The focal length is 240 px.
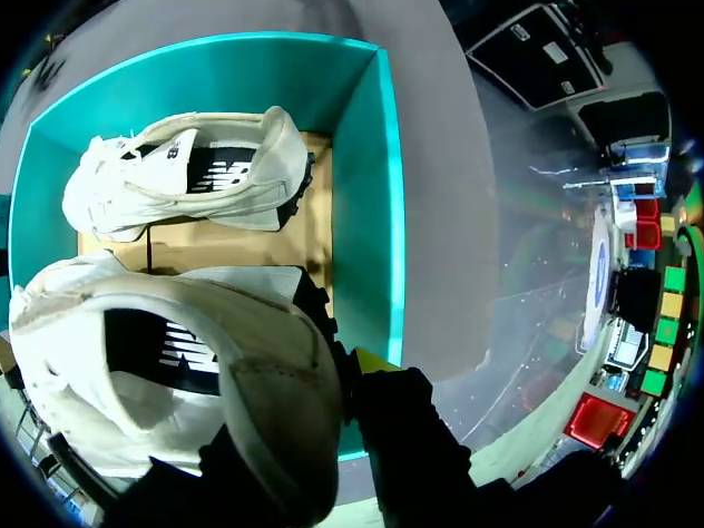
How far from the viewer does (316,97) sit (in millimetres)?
170

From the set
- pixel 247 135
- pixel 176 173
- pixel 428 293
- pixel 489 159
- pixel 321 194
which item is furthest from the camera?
pixel 489 159

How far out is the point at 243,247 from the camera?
0.735ft

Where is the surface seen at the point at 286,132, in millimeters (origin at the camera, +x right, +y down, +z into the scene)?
(-36, -74, 113)

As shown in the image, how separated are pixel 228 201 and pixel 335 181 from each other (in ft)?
0.401

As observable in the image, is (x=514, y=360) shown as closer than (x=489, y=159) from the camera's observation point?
No

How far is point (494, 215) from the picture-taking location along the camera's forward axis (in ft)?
1.115

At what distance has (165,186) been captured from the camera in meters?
0.122

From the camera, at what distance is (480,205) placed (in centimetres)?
32.7

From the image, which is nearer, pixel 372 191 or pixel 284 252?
pixel 372 191

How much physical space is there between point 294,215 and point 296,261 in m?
0.048

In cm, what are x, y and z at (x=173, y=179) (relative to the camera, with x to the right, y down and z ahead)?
(-12.5, -6.0, 12.3)

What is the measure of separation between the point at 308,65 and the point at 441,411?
0.505 m

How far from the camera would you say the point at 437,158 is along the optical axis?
29.5 centimetres

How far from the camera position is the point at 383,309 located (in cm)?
13.7

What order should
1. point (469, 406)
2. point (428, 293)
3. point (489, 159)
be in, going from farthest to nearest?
point (469, 406) > point (489, 159) > point (428, 293)

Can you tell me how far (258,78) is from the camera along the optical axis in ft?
0.433

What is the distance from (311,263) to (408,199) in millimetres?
144

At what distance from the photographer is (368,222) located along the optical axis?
155 mm

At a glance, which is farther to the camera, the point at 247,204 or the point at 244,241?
the point at 244,241

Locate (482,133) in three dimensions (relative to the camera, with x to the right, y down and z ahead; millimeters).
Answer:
(236, -232, 326)

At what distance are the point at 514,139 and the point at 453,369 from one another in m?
0.473
